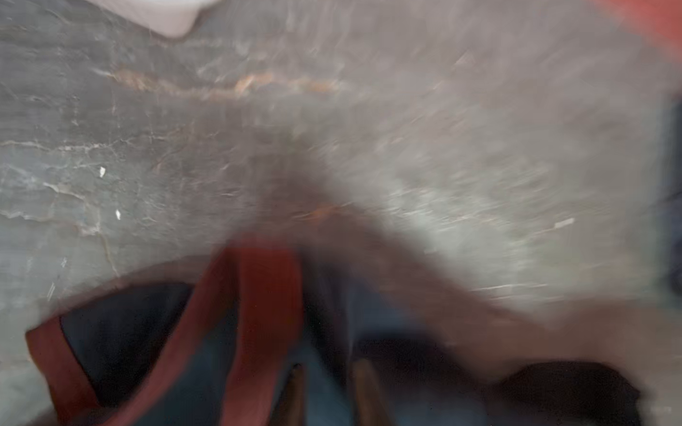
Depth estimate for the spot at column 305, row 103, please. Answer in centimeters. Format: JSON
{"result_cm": 26.7}

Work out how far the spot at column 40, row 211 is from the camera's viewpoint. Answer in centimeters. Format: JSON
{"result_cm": 20.1}

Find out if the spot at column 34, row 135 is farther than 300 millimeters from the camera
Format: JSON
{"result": false}

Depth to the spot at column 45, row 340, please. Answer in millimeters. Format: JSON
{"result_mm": 193}

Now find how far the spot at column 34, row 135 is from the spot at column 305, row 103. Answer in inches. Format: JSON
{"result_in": 7.3}

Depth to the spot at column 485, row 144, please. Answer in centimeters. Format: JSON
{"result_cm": 33.0}

